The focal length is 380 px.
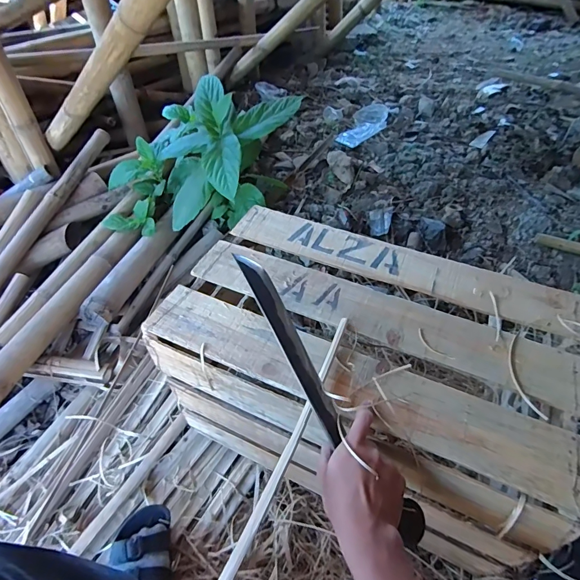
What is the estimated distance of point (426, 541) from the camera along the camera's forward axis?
650 mm

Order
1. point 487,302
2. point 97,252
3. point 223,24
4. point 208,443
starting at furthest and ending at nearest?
1. point 223,24
2. point 97,252
3. point 208,443
4. point 487,302

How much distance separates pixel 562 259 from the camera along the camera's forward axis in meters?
1.180

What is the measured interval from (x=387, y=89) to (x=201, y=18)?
100.3 centimetres

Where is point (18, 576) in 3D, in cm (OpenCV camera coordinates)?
(-27.3, 28.8, 38.2)

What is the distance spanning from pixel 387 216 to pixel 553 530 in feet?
3.479

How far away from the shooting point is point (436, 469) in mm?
433

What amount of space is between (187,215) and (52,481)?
666 millimetres

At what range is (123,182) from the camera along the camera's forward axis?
3.901ft

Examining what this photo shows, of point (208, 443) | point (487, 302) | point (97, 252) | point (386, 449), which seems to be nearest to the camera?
point (386, 449)

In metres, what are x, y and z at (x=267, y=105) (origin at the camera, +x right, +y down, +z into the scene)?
(-0.061, -0.510, 1.044)

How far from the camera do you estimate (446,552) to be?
2.066ft

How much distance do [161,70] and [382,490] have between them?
184.5 centimetres

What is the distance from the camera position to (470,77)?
2193 mm

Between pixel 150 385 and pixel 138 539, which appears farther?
pixel 150 385

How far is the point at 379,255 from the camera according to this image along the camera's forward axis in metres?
0.656

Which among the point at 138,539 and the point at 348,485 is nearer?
the point at 348,485

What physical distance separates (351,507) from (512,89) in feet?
7.788

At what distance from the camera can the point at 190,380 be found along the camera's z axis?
598 mm

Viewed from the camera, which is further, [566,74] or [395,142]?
[566,74]

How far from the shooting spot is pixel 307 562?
2.170 ft

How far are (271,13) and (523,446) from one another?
2303mm

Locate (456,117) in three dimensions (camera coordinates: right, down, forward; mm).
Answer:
(797, -821, 1808)
